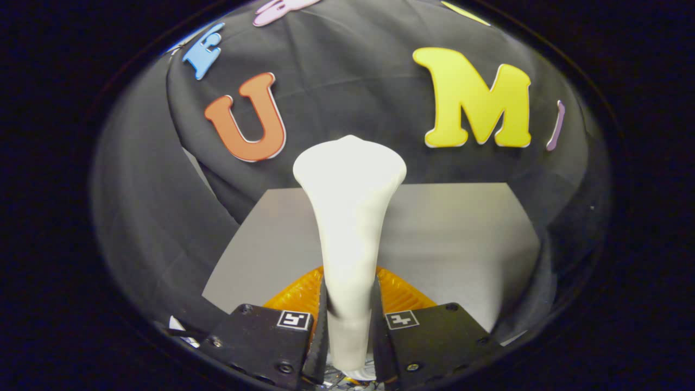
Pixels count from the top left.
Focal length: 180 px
> What is the distance between the camera and the black cloth wall at pixel <353, 81> in cm? Just the number.
30.0
> Please report the distance between the lens and the grey tabletop at pixel <450, 239>. I need it in cm. Just the number.
20.8
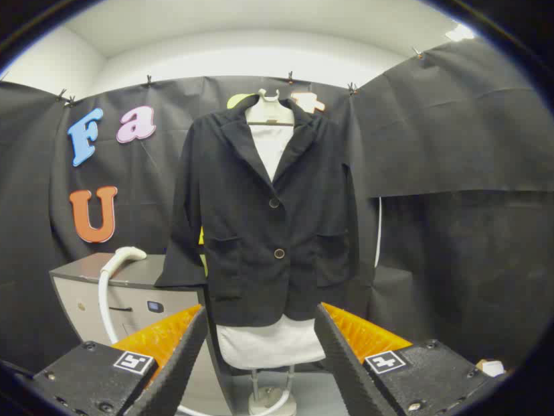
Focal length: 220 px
> What is the distance between the camera and pixel <259, 193> in cm? Just the number.
47.5
> Please report the distance between the lens and the cabinet at pixel <91, 295>. I need it in cm. Just the number.
39.6
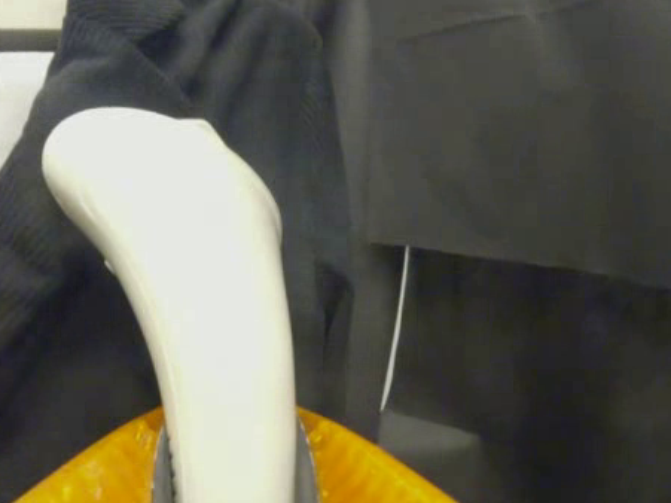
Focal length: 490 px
> What is the distance between the camera and pixel <563, 253> in cm? Just the number.
54.2
> Please report the distance between the lens and pixel <70, 235>. I need it in cm. Just the number.
15.1
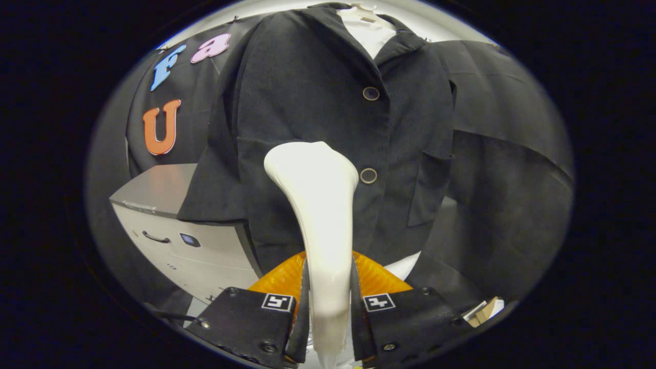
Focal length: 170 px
> What is the distance between the camera and the garment steamer at pixel <320, 220> in cm? Just the number.
11.8
> Please report the distance between the lens and the patch pocket at pixel <428, 190>. I need it in cm. Just the number.
24.6
